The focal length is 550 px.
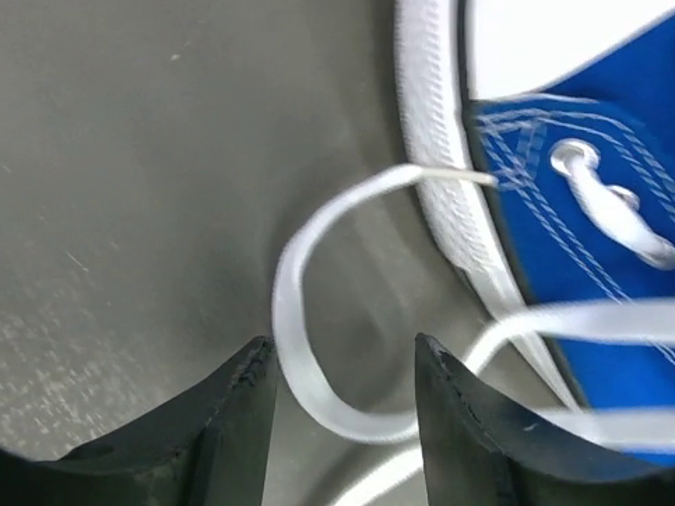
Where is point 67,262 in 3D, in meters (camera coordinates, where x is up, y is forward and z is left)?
(-0.002, 0.140, 0.069)

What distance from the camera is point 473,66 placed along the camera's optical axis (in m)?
0.121

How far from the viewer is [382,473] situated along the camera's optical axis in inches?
6.60

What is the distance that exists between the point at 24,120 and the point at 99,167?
20 millimetres

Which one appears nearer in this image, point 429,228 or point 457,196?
point 457,196

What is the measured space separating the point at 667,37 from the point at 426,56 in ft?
0.174

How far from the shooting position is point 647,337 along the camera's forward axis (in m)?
0.119

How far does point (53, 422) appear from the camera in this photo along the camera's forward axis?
0.145 m

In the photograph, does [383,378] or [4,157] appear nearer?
[4,157]

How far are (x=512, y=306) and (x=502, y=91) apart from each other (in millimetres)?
57

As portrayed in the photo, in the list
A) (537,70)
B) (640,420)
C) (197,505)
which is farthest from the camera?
(640,420)

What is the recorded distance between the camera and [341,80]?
149 millimetres

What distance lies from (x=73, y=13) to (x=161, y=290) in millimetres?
71

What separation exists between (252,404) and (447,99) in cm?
8.0

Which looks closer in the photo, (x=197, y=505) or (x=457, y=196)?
(x=197, y=505)

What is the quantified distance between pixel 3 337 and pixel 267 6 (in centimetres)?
10.9

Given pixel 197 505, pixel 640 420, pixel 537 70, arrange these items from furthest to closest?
1. pixel 640 420
2. pixel 537 70
3. pixel 197 505

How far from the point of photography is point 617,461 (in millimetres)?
66

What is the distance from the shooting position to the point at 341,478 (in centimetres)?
16.7

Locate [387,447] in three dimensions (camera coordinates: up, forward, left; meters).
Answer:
(-0.062, 0.170, -0.016)

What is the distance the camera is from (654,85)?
0.408 ft

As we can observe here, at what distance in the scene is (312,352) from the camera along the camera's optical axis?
0.521ft

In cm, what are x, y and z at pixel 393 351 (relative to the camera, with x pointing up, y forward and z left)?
(-3.0, 16.5, -1.7)
